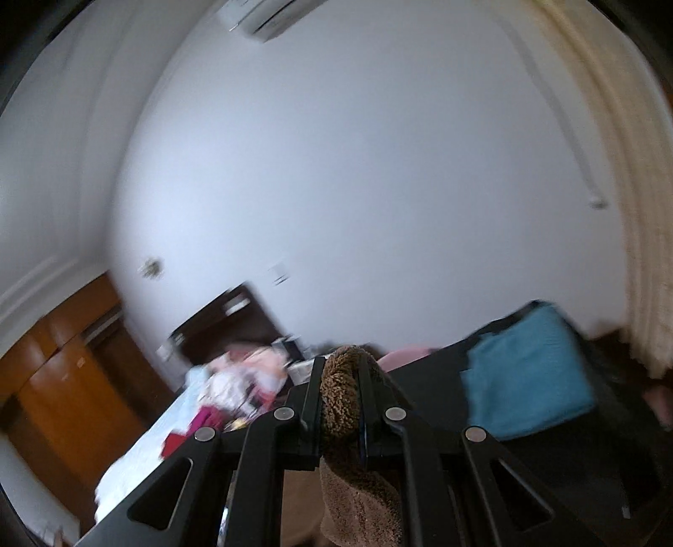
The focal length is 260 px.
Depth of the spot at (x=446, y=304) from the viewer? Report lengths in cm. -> ~111.5 cm.
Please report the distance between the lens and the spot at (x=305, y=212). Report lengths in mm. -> ~1154 mm.
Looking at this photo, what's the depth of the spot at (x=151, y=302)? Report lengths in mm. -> ~2268 mm.
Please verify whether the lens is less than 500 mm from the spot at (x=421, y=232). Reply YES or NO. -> NO.
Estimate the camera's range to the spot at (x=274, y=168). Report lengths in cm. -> ~109.3 cm.
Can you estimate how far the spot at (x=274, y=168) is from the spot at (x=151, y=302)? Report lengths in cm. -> ~220.4 cm.
